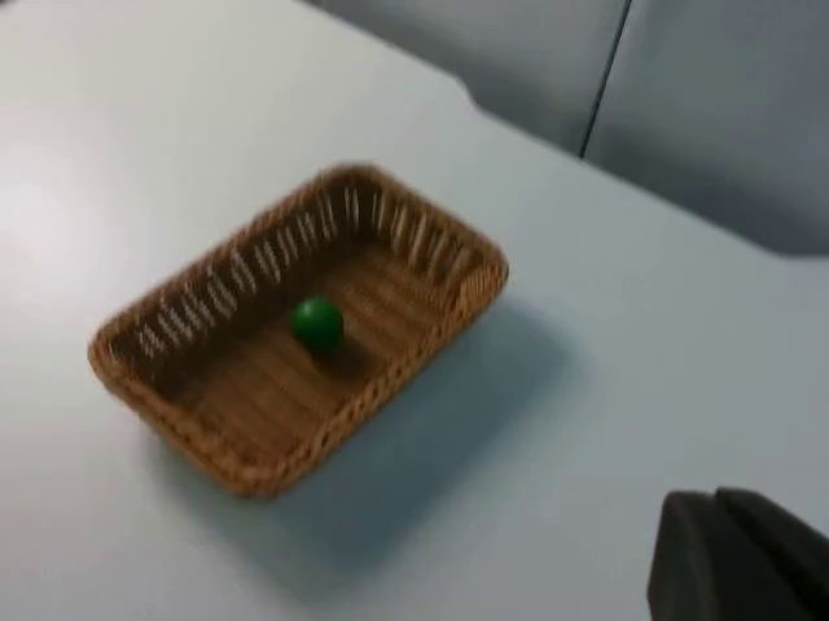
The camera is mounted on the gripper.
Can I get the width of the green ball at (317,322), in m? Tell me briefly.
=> The estimated width of the green ball at (317,322) is 0.045m.
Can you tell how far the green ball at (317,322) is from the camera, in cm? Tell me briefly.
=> From the lens, the green ball at (317,322) is about 62.5cm away.
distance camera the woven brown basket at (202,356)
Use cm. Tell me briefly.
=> The woven brown basket at (202,356) appears at a camera distance of 64.5cm.
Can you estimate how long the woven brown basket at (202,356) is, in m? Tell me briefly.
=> At its longest, the woven brown basket at (202,356) measures roughly 0.290m.
